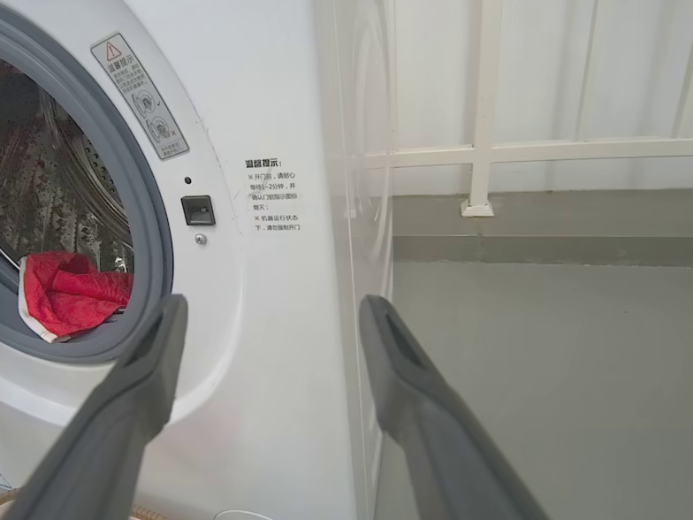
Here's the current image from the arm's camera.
Question: So which is further, the white railing located at (x=489, y=150) or the spot at (x=27, y=54)?
Answer: The white railing located at (x=489, y=150).

Question: Okay, how far behind the spot at (x=627, y=386) does the spot at (x=575, y=309) sit? Report lengths in inches.
Answer: 6.5 inches.

Question: how far away is the white railing located at (x=489, y=150) from the spot at (x=575, y=309)
Report lengths in inches.
Answer: 14.3 inches.

Question: Which is at less depth: the spot at (x=635, y=434) or the spot at (x=572, y=17)?
Answer: The spot at (x=635, y=434).

Question: quick q: the spot at (x=401, y=113) under 20 inches from the cam?
Answer: Nope.

Question: What's the camera depth reading for the spot at (x=578, y=264)? Report lengths in inches.
Answer: 40.2 inches.

